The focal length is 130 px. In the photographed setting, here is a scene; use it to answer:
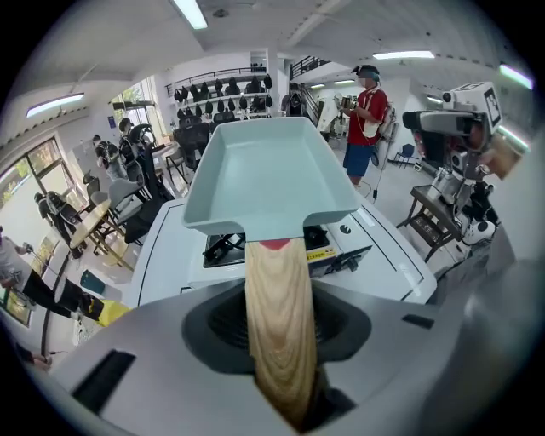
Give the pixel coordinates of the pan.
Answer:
(268, 174)

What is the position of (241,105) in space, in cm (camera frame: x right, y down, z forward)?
(-71.4, -229.9, 209.9)

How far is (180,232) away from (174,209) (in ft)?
0.478

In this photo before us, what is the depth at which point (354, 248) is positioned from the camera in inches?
8.10

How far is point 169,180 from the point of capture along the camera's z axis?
196.2 cm

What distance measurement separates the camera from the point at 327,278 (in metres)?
0.244

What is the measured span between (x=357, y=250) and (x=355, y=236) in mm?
31

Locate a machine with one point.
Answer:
[463,118]

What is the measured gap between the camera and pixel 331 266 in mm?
214

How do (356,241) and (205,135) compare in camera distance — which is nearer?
(356,241)

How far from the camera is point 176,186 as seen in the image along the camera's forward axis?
2.197m

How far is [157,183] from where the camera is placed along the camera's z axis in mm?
864

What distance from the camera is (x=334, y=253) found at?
0.659 ft

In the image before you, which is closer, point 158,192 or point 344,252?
point 344,252

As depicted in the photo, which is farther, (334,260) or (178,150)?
(178,150)

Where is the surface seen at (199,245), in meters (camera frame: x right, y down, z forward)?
(-0.142, 0.054, 0.216)

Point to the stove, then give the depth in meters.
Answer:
[340,247], 0.209 meters

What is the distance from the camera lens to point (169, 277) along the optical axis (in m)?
0.245

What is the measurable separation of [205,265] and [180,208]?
364mm

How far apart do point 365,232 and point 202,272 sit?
0.418 metres
